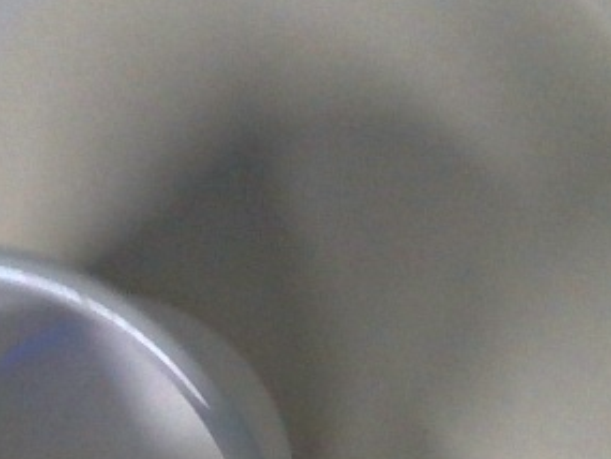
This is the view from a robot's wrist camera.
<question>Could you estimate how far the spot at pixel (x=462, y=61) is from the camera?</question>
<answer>Around 19.7 centimetres</answer>
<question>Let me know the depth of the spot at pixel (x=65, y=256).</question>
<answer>Around 19.4 centimetres</answer>
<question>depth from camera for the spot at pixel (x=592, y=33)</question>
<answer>Around 19.7 centimetres</answer>
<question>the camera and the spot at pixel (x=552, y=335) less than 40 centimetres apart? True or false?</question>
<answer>True</answer>
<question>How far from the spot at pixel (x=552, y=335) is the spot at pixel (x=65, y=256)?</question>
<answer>Around 11.0 centimetres</answer>
